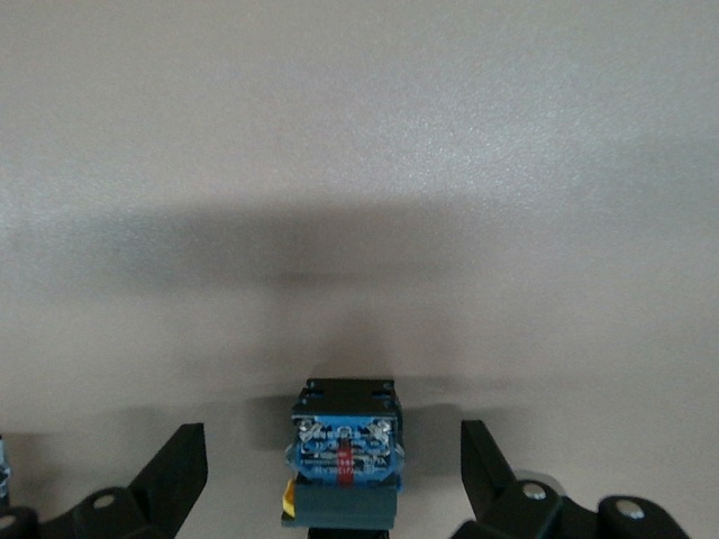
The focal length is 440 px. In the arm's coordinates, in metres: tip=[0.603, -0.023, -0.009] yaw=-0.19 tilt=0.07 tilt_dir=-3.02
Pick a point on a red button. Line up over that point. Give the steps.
Red button: at (343, 473)
Going straight down, the gripper lands at: (333, 429)
Gap right in the image ≈ 0.007 m
Gap up in the image ≈ 0.004 m
Image right, in the arm's axes = (cos(yaw), sin(yaw)) = (cos(-0.19), sin(-0.19)) = (0.982, -0.189)
Image up, in the arm's axes = (-sin(yaw), cos(yaw)) = (0.189, 0.982)
Move = gap right * image right + gap up * image up = 0.007 * (0.982, -0.189) + 0.004 * (0.189, 0.982) = (0.008, 0.003) m
New position = tip + move = (0.603, -0.023) + (0.008, 0.003) = (0.611, -0.020) m
Distance to move = sqrt(0.008^2 + 0.003^2) = 0.009 m
Lined up before moving (within 0.02 m)? 0.009 < 0.02, so yes
